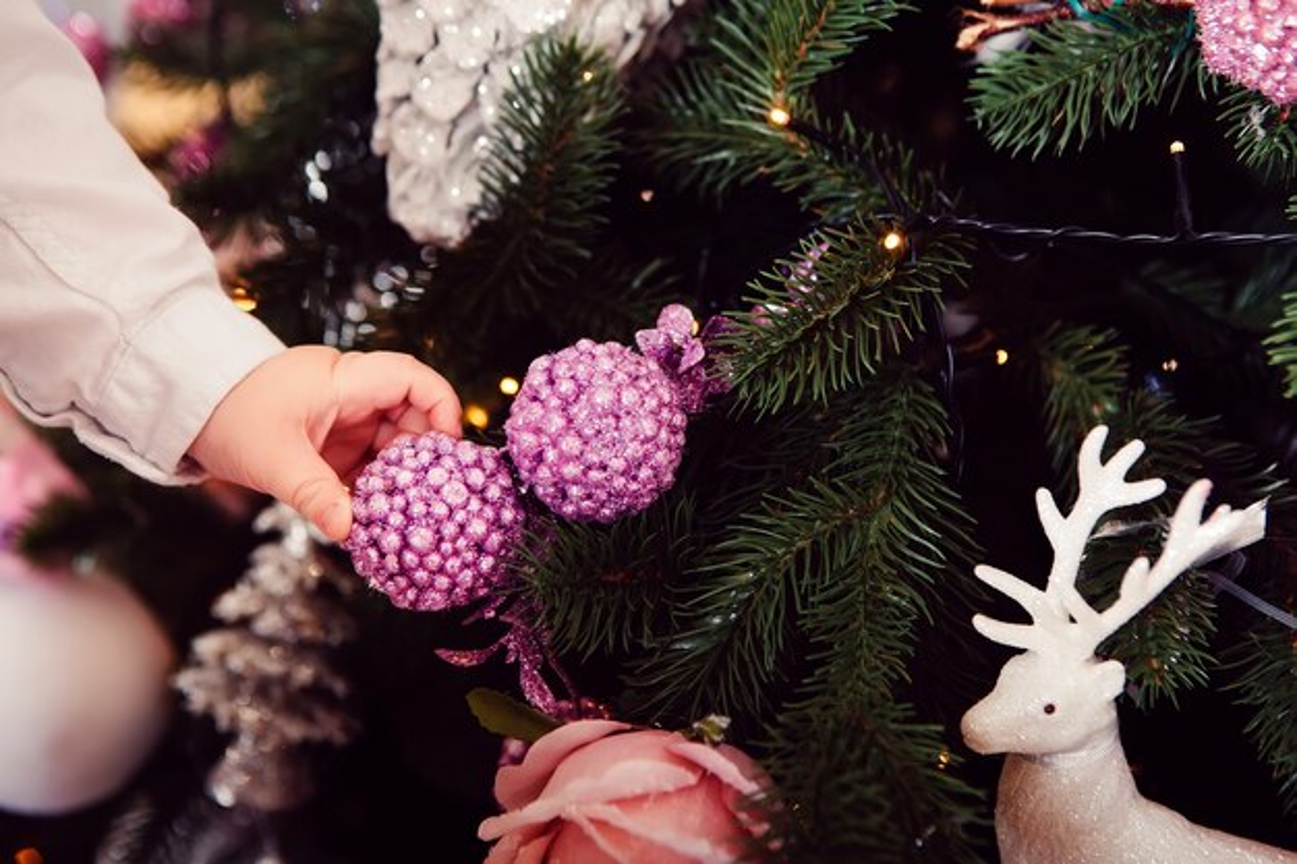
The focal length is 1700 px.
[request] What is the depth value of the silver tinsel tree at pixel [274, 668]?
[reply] That's 32.5 in.
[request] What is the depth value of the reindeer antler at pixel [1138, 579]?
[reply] That's 19.3 in.
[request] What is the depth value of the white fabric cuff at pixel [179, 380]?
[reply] That's 23.3 in.
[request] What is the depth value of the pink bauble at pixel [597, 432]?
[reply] That's 21.0 in.
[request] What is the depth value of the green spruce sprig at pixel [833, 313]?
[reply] That's 21.3 in.
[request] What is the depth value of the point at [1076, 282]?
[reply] That's 26.1 in.
